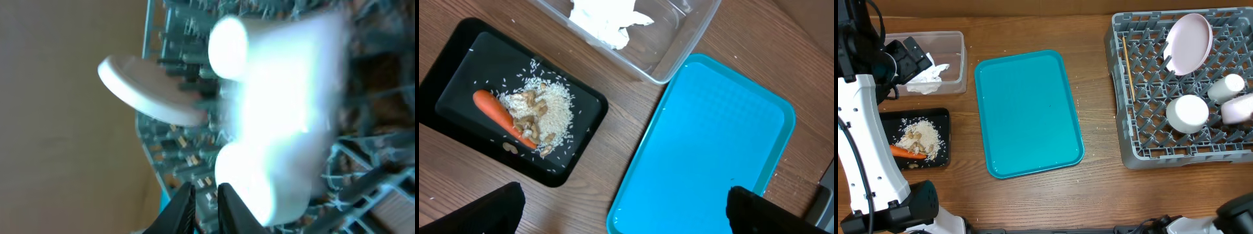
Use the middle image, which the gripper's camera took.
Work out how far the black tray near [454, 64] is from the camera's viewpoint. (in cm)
I'd say 36.1 centimeters.
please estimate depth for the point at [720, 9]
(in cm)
Estimated at 44.0 centimeters.
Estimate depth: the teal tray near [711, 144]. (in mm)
456 millimeters from the camera.
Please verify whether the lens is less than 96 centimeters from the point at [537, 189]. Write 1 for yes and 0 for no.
1
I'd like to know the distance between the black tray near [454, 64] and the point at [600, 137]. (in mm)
I'd say 281 millimeters.
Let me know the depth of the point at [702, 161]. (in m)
Somewhere near 0.455 meters.
